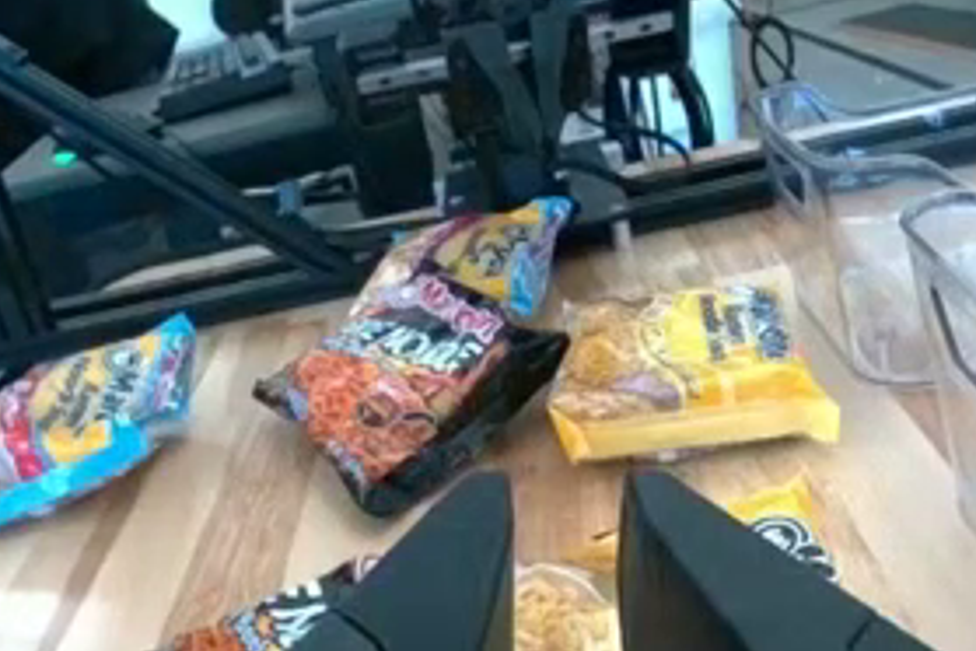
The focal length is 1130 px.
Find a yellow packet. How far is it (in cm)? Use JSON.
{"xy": [683, 376], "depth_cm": 47.2}
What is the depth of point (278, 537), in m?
0.46
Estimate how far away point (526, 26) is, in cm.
58.8
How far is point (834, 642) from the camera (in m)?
0.07
